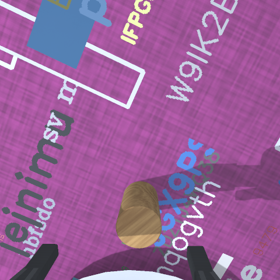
<question>Which of the two, the surface at (65, 232) or the cylinder at (139, 215), is further from the camera? Reply in plain English.</question>
<answer>The surface at (65, 232), it's more distant.</answer>
<question>What distance is the surface at (268, 5) from the camera at? Roughly is fine. Reply in plain English.</question>
<answer>Looks like 131 mm.</answer>
<question>What depth would a depth sensor at the camera report for the surface at (9, 107)? Roughly is fine. Reply in plain English.</question>
<answer>Looks like 147 mm.</answer>
<question>camera to the surface at (233, 203) distance pls
Roughly is fine. Reply in plain English.</question>
<answer>The depth is 154 mm.</answer>
